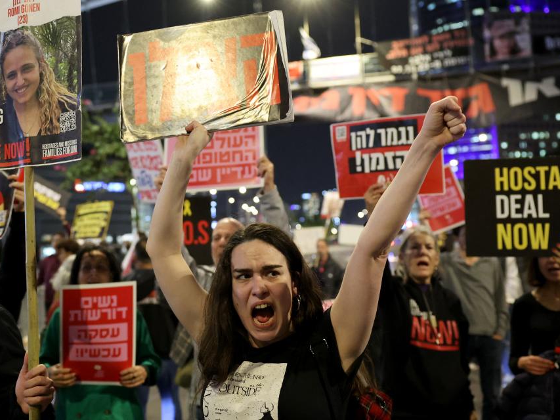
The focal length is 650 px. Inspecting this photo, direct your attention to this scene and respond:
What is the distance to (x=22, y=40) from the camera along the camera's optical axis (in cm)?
334

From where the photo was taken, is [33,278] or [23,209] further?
[23,209]

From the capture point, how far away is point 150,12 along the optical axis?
17744 mm

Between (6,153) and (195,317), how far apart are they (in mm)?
1439

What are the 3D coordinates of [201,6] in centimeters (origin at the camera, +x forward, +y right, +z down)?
(1426, -172, -445)

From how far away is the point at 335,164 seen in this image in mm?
5715

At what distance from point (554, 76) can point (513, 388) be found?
6944 millimetres

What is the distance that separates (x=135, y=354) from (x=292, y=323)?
87.0 inches

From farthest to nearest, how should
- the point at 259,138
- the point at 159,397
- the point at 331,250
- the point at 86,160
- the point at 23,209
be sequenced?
1. the point at 86,160
2. the point at 331,250
3. the point at 159,397
4. the point at 259,138
5. the point at 23,209

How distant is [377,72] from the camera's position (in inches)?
552

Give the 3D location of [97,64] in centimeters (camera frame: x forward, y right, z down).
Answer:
(2099, -587, -468)

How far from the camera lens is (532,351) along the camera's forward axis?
15.9 feet

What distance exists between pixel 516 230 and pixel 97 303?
2.80 m

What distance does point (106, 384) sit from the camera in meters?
4.23

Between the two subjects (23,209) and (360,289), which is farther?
(23,209)

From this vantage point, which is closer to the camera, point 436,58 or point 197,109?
point 197,109

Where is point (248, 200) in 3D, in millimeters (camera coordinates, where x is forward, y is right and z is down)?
(5602, -270, -81)

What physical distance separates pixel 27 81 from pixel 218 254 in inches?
83.1

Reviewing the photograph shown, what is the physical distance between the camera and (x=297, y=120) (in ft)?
33.0

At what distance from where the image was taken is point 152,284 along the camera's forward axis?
686cm

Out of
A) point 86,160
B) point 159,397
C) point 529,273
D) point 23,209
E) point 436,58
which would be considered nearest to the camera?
point 23,209

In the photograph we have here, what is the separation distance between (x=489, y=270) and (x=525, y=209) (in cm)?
313

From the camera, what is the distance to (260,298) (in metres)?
2.41
